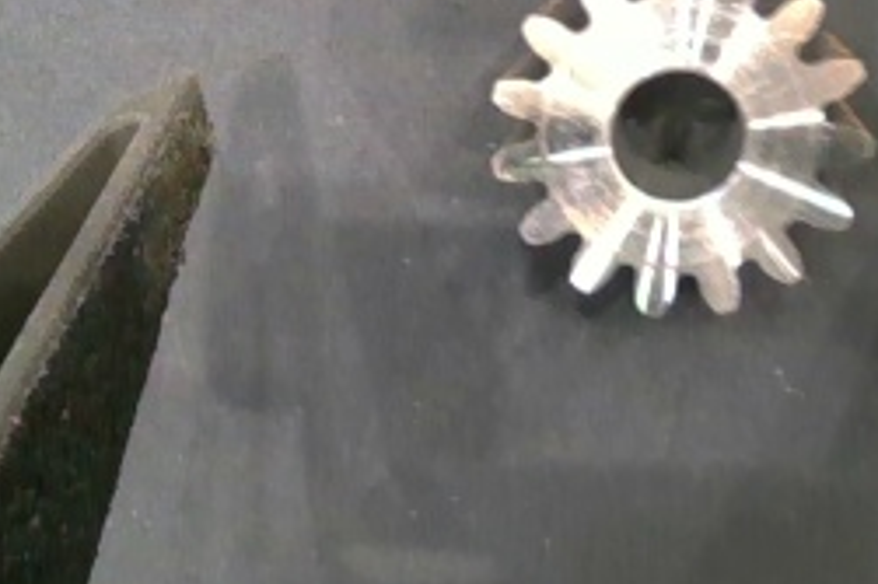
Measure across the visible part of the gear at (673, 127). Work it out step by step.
Actual size: about 3.6 cm
Edges: (533, 127), (858, 127)
Apparent size = 858 - 533 = 325 px
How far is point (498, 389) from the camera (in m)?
0.162
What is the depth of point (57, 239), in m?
0.098
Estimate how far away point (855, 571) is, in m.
0.161
